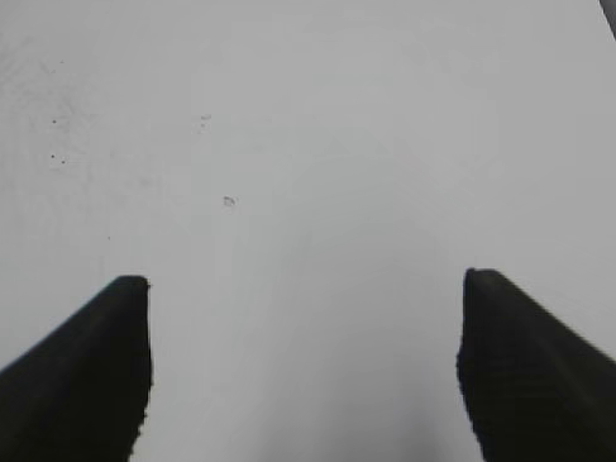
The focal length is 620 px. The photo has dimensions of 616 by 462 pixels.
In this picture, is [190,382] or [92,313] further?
[190,382]

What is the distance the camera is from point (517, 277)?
15.38 inches

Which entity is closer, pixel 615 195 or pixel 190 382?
pixel 190 382

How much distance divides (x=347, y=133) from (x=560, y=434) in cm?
39.0

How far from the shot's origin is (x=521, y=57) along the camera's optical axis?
512 mm

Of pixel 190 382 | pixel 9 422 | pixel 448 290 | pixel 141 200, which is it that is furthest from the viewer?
pixel 141 200

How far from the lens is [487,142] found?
1.498ft

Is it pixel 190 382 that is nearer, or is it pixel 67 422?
pixel 67 422

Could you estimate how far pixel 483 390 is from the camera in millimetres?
110

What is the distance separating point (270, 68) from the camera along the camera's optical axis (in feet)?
1.635

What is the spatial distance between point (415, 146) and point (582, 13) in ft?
0.773

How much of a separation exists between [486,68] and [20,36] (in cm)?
38.7

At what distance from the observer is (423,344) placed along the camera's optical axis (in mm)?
365

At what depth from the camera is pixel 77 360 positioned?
0.089 meters

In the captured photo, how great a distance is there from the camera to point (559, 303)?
38.2cm

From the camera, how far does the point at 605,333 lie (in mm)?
371

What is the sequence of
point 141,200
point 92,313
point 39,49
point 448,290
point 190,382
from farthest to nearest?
1. point 39,49
2. point 141,200
3. point 448,290
4. point 190,382
5. point 92,313

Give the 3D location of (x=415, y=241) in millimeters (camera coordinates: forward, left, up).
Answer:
(405, -70, -7)

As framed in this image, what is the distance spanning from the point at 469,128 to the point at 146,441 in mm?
308

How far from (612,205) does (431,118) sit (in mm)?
140

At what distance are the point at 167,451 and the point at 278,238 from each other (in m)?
0.141

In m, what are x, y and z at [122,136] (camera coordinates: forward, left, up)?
(0.452, 0.136, 0.069)

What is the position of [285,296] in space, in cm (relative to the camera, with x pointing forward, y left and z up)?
(38.1, 1.4, -4.0)
